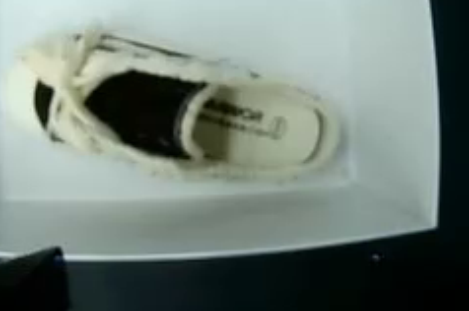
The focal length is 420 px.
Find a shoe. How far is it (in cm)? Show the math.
Location: (156, 109)
Endpoints: (156, 171), (186, 55)
Size in pixels = √((186 - 156)² + (171 - 55)²) = 120 px
True size ≈ 8.0 cm
Distance = focal length · true size / size in pixels = 420 · 8.0 / 120 = 28.0 cm
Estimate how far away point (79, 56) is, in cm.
26.5
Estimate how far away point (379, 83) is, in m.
0.284
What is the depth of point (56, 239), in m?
0.233
